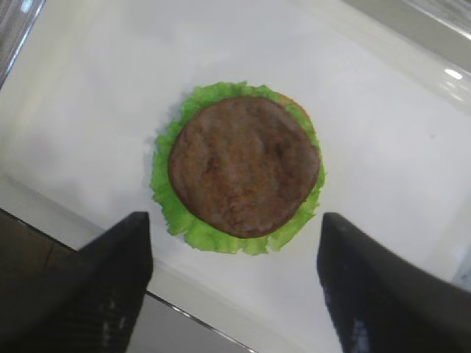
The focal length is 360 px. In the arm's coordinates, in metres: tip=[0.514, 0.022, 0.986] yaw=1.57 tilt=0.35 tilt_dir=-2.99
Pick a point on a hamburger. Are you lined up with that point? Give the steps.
Hamburger: pixel (242, 172)
Going straight down, the gripper lands at: (244, 199)
Offset right in the image ≈ -0.002 m
Offset up in the image ≈ 0.018 m
Image right, in the arm's axes = (cos(yaw), sin(yaw)) = (cos(1.57), sin(1.57)) = (0.001, 1.000)
Image up, in the arm's axes = (-sin(yaw), cos(yaw)) = (-1.000, 0.001)
Move = offset right · image right + offset up · image up = -0.002 · (0.001, 1.000) + 0.018 · (-1.000, 0.001) = (-0.018, -0.002) m
Goal = tip + move = (0.514, 0.022) + (-0.018, -0.002) = (0.496, 0.020) m
Length of the move = √((-0.018)² + (-0.002)²) = 0.018 m
Lined up (within 0.02 m)? 0.018 < 0.02, so yes
